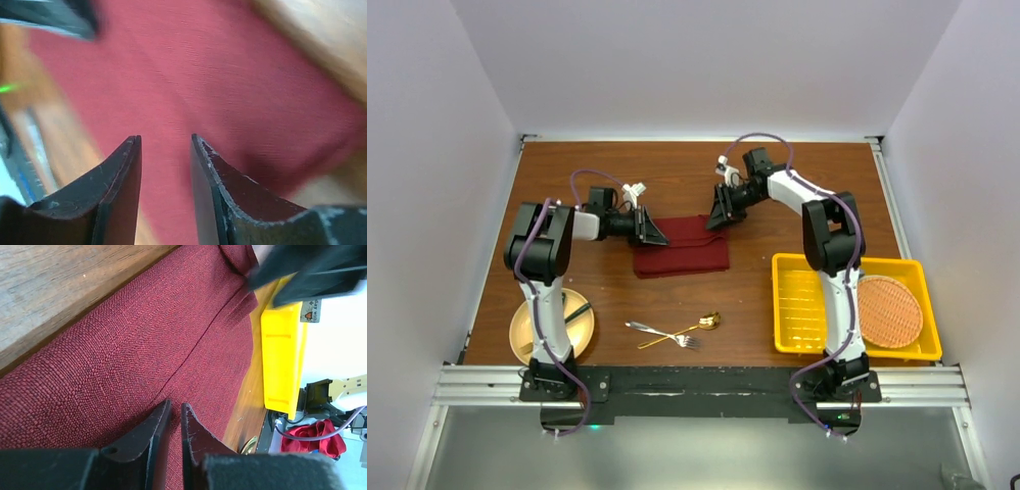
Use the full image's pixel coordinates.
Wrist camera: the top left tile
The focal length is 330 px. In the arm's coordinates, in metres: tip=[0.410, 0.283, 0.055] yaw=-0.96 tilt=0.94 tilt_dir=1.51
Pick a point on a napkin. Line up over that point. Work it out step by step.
Napkin: pixel (229, 72)
Where the gripper would land: (210, 122)
Gap right in the picture: about 0.009 m
Gap up in the picture: about 0.029 m
Picture right, in the arm's axes = (cos(yaw), sin(yaw)) = (cos(-0.96), sin(-0.96)) = (0.574, -0.819)
Picture up, in the arm's axes = (-sin(yaw), cos(yaw)) = (0.819, 0.574)
Move = gap right * picture right + gap up * picture up = 0.009 * (0.574, -0.819) + 0.029 * (0.819, 0.574) = (0.029, 0.009) m
New position = tip + move = (0.410, 0.283) + (0.029, 0.009) = (0.439, 0.292) m
Length of the move = sqrt(0.029^2 + 0.009^2) = 0.030 m
Already lined up (within 0.02 m)? 0.030 >= 0.02, so no
